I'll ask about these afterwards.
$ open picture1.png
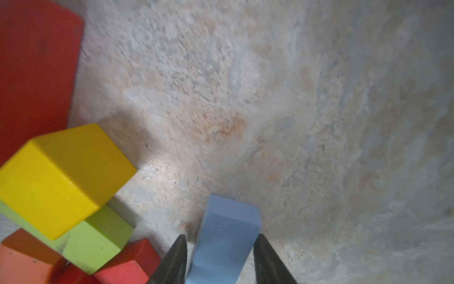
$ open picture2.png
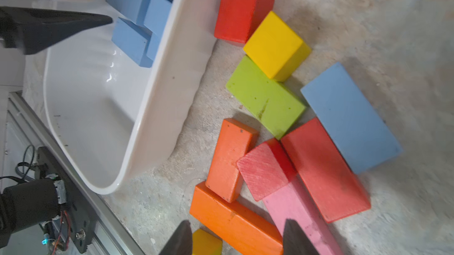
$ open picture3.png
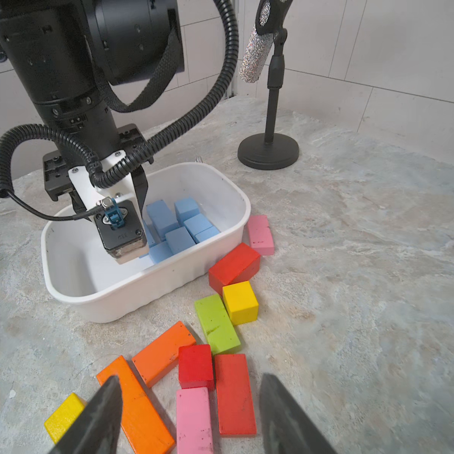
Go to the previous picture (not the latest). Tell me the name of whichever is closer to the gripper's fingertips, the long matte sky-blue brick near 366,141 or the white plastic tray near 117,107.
long matte sky-blue brick

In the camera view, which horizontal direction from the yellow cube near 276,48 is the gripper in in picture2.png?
left

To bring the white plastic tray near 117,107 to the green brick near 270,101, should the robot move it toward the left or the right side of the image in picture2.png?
right

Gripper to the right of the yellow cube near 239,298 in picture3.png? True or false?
False.

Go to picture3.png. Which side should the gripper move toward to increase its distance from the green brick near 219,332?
left

